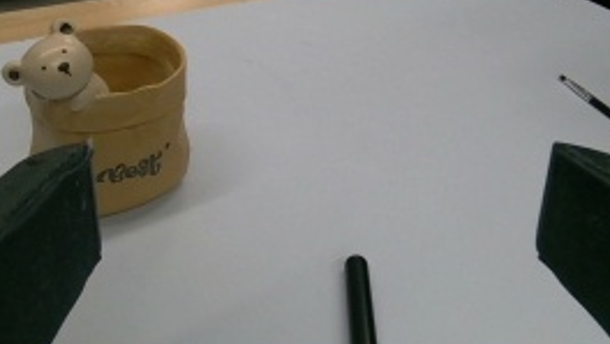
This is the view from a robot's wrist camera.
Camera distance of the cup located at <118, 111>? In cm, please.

22.1

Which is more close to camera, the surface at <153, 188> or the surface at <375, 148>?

surface at <153, 188>

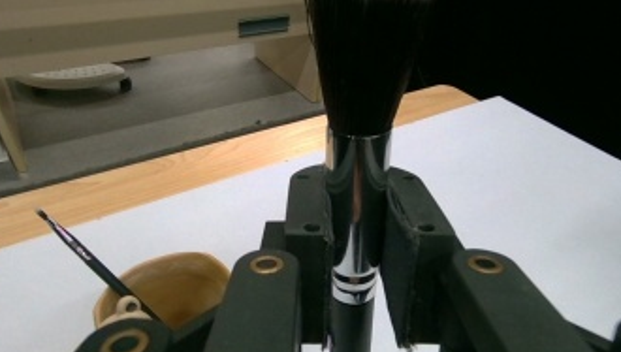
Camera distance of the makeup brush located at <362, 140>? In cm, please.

7.9

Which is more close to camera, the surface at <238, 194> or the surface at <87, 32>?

surface at <238, 194>

